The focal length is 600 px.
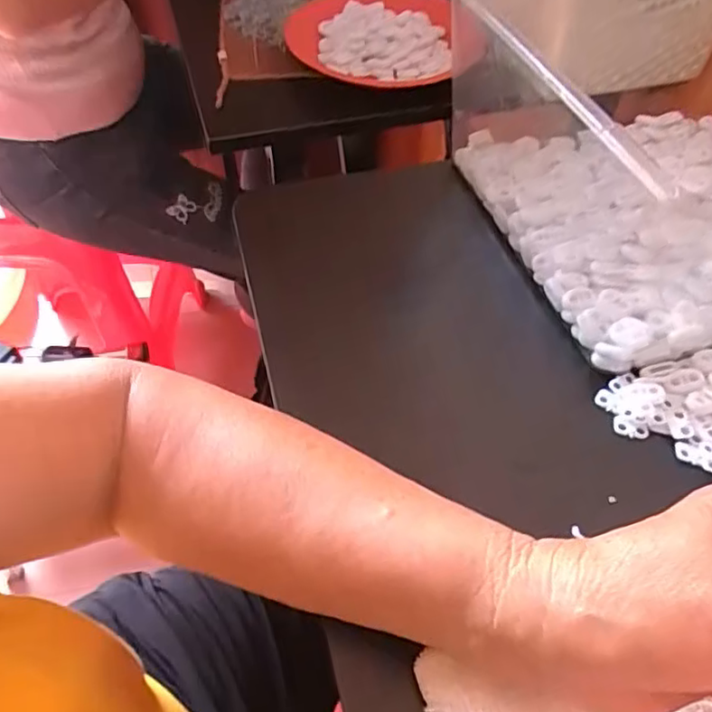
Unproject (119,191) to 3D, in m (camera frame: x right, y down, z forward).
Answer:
(-0.307, -0.214, 0.785)

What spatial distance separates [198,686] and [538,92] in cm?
58.3

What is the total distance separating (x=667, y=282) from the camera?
0.396 m

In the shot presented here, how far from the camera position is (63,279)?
1.338 meters

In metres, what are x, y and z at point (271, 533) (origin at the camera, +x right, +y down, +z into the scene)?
(-0.035, 0.074, 0.249)

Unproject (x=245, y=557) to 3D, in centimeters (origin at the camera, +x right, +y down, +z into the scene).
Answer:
(-4.8, 8.6, 25.7)

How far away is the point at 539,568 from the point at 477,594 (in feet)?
0.079

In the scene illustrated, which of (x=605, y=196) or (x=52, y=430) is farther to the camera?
(x=605, y=196)

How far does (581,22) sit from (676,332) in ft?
1.136

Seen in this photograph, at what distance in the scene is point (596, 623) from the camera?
0.192 m

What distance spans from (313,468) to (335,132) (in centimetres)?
39.9

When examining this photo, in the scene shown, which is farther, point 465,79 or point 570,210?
point 465,79

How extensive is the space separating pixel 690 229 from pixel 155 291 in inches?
49.37

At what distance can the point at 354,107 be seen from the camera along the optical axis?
55.2 centimetres

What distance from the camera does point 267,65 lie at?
0.604 m

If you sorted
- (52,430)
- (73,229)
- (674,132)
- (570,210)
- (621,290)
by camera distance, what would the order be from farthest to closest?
(73,229)
(674,132)
(570,210)
(621,290)
(52,430)

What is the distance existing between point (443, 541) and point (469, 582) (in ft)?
0.057

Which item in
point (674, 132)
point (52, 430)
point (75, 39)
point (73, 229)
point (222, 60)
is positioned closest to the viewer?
point (52, 430)

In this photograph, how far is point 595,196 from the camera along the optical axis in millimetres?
447

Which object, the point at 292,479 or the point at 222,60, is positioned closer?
the point at 292,479

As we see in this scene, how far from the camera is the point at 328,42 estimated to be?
2.060ft

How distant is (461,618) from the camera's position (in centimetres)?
22.0

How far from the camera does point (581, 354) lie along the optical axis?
15.18 inches
